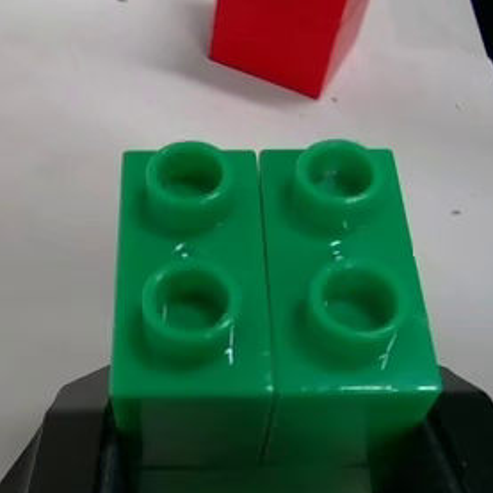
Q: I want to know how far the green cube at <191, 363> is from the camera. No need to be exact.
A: 7 cm
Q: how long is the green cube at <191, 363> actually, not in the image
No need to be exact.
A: 4 cm
